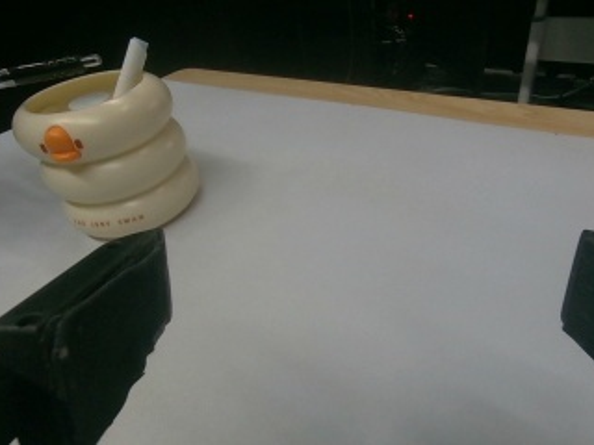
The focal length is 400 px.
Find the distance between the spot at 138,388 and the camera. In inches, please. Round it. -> 8 inches
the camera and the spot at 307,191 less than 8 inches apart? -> No
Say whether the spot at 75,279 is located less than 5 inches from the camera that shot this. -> Yes
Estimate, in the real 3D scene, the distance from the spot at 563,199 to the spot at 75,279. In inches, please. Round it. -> 12 inches
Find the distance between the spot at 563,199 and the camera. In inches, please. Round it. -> 10 inches
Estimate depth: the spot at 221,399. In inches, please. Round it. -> 8 inches
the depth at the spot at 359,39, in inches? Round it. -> 59 inches
